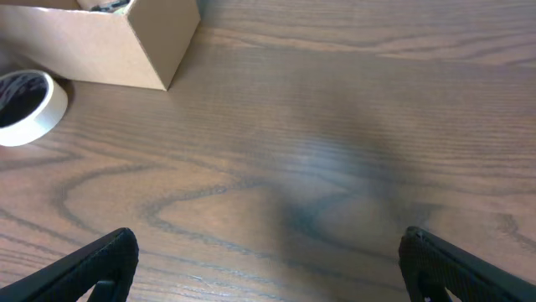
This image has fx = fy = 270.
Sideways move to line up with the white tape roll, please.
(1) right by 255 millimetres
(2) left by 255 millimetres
(2)
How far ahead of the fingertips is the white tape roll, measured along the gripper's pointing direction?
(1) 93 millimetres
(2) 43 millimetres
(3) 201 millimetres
(3)
